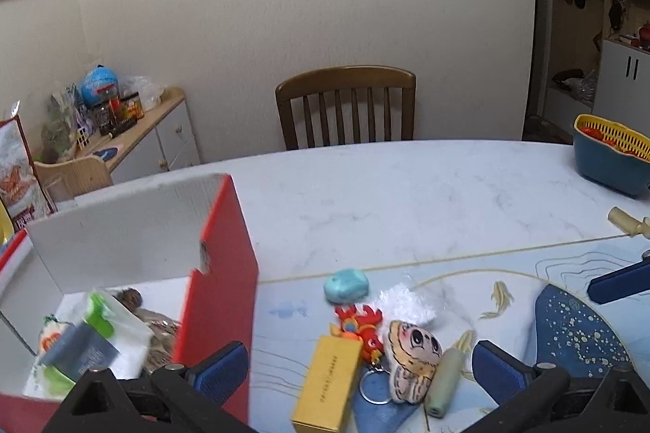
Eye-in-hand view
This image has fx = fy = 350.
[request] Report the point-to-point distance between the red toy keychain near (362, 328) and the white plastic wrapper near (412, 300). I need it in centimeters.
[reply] about 5.0 centimetres
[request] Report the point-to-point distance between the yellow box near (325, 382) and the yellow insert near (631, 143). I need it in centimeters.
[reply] about 65.0 centimetres
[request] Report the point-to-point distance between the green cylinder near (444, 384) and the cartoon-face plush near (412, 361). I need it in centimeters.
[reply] about 2.9 centimetres
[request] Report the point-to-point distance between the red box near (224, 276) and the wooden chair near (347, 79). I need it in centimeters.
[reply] about 98.2 centimetres
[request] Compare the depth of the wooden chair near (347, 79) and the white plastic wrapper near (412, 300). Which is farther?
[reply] the wooden chair
